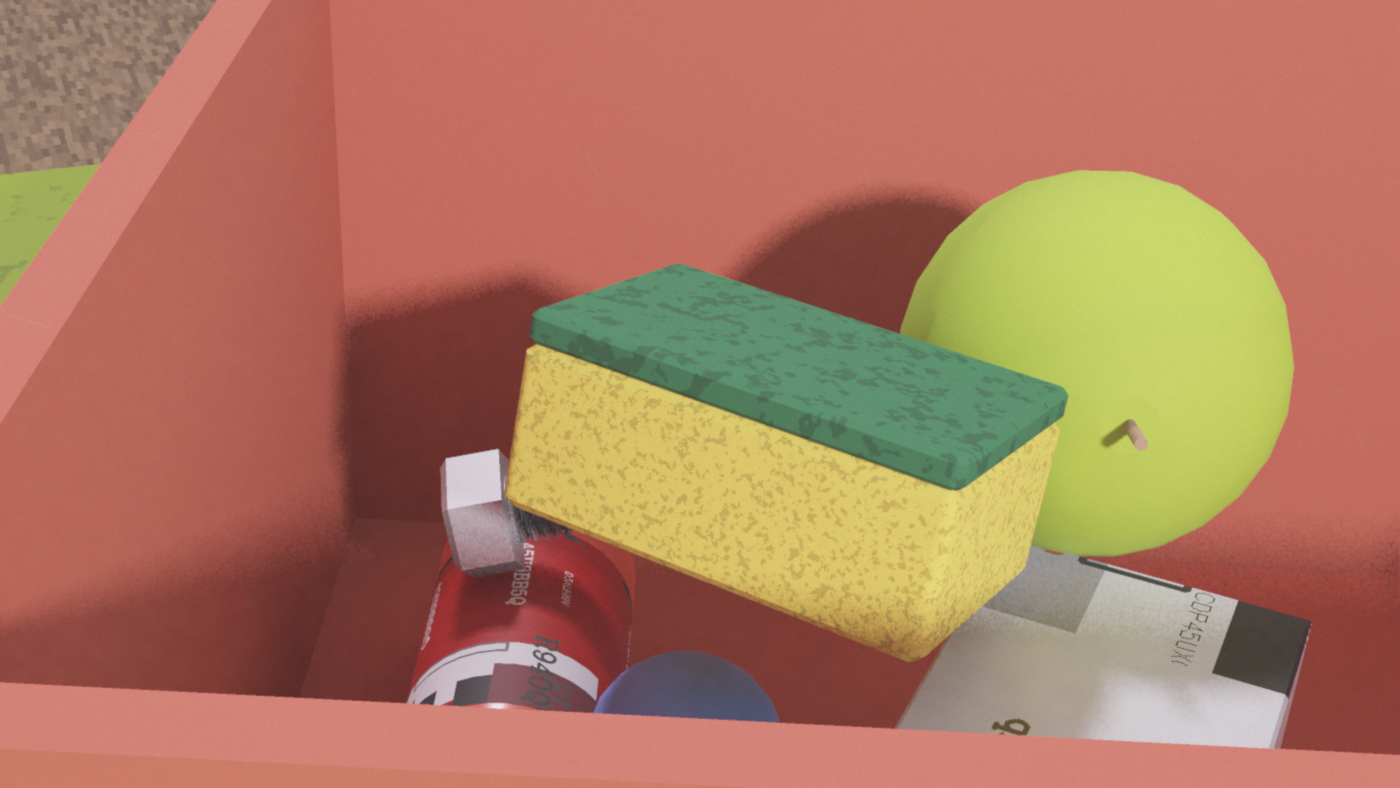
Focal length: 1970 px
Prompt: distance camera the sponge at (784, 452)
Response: The depth at the sponge at (784, 452) is 33.5 centimetres.

